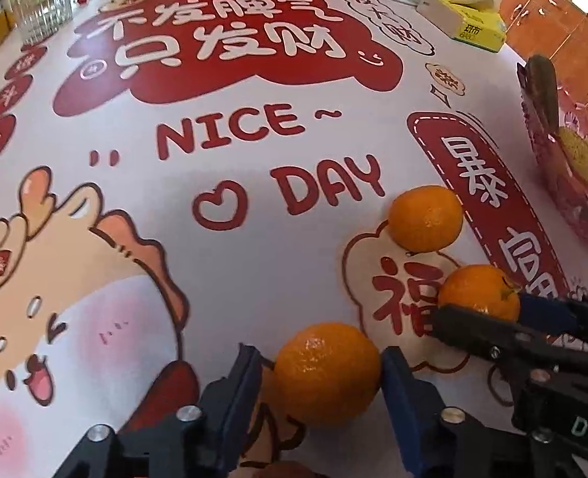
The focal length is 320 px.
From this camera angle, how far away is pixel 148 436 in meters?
0.067

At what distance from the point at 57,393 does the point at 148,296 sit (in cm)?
6.7

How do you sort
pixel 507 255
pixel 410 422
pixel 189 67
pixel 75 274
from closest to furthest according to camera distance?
pixel 410 422
pixel 75 274
pixel 507 255
pixel 189 67

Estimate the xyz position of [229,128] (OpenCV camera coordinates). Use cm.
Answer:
(-4.1, -7.0, 18.6)

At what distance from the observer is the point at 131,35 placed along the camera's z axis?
23.1 cm

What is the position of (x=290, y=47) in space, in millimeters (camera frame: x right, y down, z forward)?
(-6, -174, 247)

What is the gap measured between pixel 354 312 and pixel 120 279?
0.372ft

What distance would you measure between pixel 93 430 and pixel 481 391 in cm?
18.1

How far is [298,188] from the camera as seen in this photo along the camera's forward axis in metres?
0.173

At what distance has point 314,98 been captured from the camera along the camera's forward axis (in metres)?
0.214

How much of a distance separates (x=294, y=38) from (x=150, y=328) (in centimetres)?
27.4

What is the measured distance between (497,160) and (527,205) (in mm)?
49

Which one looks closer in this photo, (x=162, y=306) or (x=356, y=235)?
(x=162, y=306)

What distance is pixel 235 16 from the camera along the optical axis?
0.268 metres

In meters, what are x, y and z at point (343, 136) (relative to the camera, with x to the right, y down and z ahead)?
(0.032, -0.069, 0.200)

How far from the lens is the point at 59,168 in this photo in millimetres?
153

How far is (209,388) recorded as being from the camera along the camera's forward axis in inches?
3.46

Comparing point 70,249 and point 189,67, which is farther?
point 189,67

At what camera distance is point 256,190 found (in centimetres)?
16.7

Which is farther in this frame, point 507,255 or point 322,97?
point 322,97

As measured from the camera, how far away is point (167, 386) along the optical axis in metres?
0.115

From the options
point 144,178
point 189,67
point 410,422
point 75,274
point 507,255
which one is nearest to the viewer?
point 410,422

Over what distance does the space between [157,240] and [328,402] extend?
0.354ft
